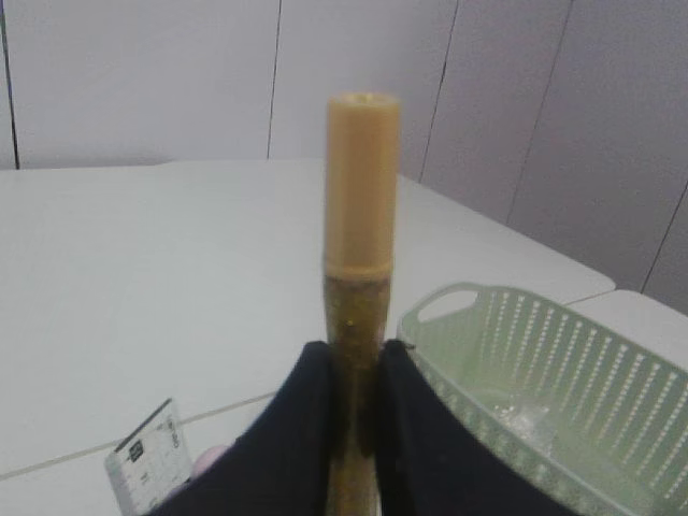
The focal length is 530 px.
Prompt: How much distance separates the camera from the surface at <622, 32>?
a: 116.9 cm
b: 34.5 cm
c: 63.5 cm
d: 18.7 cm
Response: a

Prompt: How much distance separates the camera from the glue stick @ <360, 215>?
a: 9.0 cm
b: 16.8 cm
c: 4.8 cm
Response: a

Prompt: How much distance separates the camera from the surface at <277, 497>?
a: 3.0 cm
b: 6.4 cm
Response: b

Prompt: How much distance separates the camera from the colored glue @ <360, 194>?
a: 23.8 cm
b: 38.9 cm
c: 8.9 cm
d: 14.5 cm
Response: c

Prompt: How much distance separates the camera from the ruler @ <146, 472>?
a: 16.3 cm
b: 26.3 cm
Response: a

